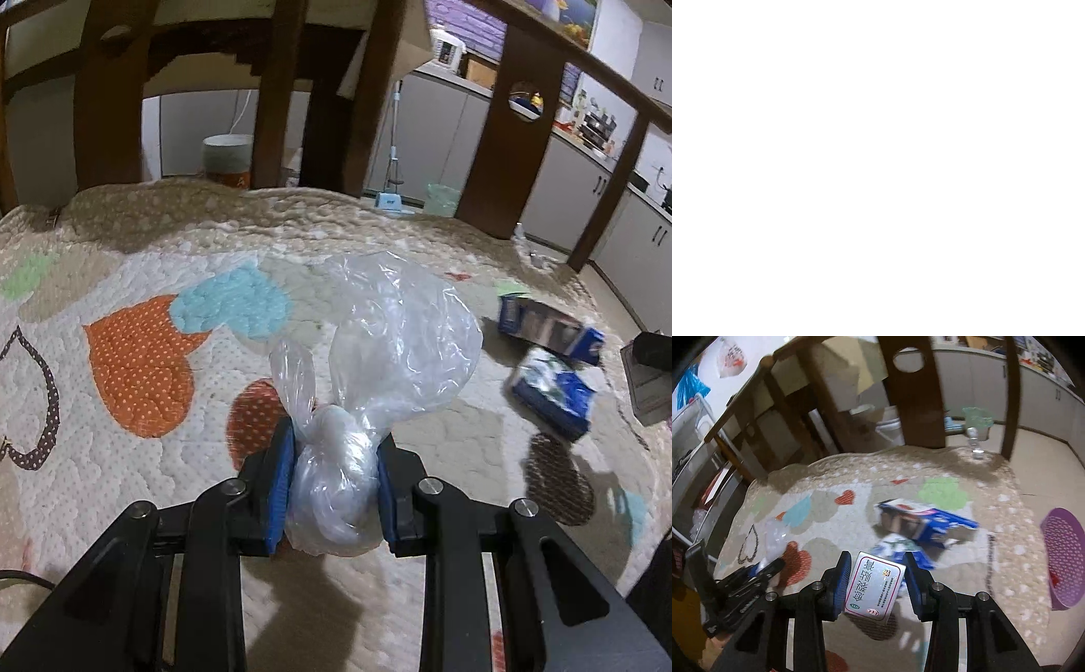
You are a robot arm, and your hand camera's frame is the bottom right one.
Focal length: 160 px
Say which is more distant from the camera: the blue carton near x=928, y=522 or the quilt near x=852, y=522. the quilt
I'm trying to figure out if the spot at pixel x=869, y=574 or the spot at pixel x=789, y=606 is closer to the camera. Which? the spot at pixel x=789, y=606
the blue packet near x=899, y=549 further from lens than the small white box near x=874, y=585 yes
